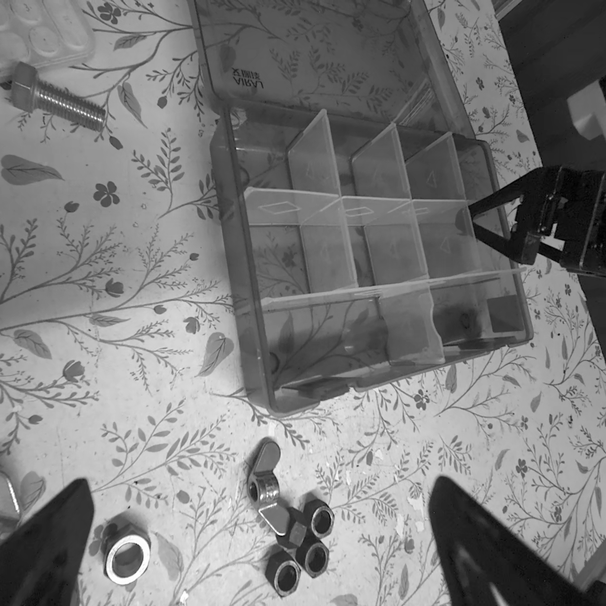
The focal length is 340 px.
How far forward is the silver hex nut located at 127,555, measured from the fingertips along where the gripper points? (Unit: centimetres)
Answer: 5.4
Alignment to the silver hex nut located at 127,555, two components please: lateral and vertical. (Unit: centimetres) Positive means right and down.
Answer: [-7.5, +12.1]
